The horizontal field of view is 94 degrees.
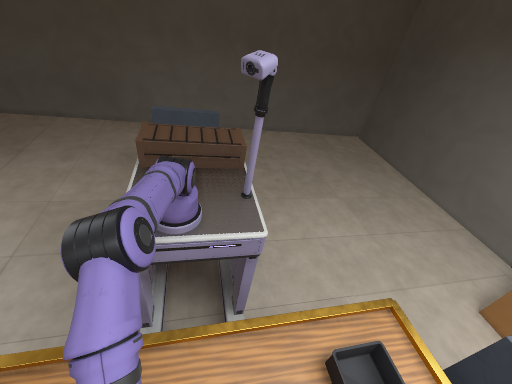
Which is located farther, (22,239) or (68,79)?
(68,79)

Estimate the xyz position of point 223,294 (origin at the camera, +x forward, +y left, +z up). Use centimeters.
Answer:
(155.9, 21.3, -67.2)

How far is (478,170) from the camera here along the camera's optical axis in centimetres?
270.1

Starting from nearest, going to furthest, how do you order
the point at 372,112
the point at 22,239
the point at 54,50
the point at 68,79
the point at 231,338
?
1. the point at 231,338
2. the point at 22,239
3. the point at 54,50
4. the point at 68,79
5. the point at 372,112

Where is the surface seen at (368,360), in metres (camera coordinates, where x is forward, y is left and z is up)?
(0.817, -0.387, -0.579)

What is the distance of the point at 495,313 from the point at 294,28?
12.383 feet

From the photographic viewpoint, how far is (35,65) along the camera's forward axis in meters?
2.984

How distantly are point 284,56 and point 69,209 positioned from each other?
3.305 metres

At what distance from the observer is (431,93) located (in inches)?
127.03

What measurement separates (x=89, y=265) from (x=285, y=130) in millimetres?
4202

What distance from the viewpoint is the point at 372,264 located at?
216.3cm

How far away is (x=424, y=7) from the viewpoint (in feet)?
10.887

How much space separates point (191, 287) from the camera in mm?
1719

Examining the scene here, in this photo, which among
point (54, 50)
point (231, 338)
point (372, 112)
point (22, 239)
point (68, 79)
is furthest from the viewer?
point (372, 112)

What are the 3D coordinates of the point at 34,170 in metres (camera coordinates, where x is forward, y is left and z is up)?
(2.430, 2.262, 0.220)

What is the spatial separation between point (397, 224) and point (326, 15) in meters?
2.946

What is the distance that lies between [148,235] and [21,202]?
2.519 metres

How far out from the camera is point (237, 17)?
10.186 ft

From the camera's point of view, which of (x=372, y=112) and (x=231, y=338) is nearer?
(x=231, y=338)

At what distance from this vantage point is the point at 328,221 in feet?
8.321

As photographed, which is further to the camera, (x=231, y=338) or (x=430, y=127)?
(x=430, y=127)

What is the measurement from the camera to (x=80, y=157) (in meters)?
2.725

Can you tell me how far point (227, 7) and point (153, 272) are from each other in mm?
3243
